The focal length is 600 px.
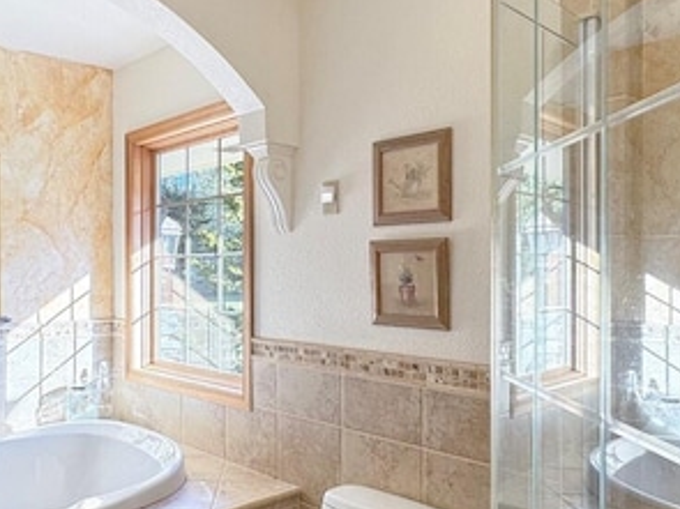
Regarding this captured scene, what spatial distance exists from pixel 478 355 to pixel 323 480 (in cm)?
78

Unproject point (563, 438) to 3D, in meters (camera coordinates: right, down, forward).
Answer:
(0.43, 0.37, 1.28)

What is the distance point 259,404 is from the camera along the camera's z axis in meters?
2.44

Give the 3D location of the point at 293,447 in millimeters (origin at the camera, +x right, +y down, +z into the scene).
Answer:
(-195, 748, 2300)

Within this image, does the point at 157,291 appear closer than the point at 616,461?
No

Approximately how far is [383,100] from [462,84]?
0.98 feet

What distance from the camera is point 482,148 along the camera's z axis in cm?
186

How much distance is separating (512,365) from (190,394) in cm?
170

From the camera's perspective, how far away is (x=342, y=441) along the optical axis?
2.15 m

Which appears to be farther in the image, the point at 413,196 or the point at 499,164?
the point at 413,196

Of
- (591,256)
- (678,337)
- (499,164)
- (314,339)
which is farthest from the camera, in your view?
(314,339)

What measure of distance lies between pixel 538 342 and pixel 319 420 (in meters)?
1.08

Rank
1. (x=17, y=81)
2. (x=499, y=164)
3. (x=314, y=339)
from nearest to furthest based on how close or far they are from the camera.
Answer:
1. (x=499, y=164)
2. (x=314, y=339)
3. (x=17, y=81)

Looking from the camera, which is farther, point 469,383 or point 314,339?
point 314,339

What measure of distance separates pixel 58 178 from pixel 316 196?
153cm

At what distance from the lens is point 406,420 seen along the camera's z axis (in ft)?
6.51

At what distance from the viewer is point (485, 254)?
186cm

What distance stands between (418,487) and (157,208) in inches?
76.8

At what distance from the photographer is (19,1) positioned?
233 centimetres

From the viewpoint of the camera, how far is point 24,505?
8.19 feet

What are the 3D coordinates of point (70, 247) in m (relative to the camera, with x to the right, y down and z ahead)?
(-1.44, -0.03, 3.02)

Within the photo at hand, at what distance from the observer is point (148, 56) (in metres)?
2.99

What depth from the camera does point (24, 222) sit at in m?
2.82
